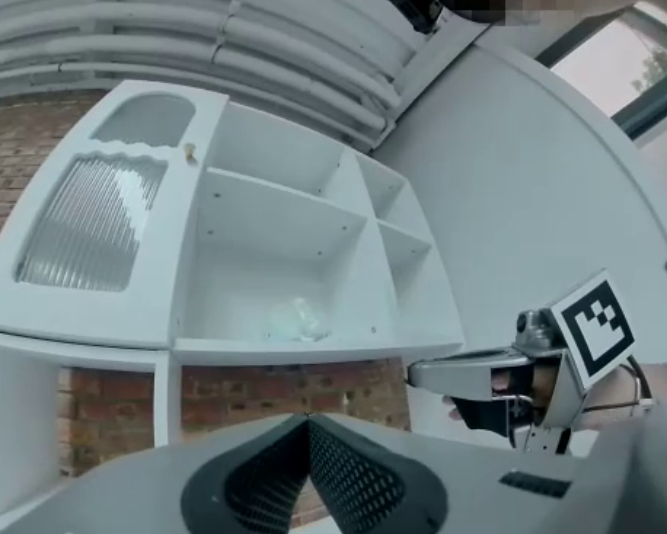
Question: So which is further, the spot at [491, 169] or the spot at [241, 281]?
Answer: The spot at [491, 169] is farther.

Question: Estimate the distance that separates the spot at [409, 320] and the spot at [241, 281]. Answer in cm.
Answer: Somewhere around 55.7 centimeters.

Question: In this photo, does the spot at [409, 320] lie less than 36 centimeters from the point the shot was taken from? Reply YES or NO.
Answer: NO.

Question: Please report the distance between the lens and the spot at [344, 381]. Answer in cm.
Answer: It's about 66.3 centimeters away.

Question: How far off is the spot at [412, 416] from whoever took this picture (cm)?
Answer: That's 64.0 centimeters.

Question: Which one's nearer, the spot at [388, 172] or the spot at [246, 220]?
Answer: It looks like the spot at [246, 220] is nearer.

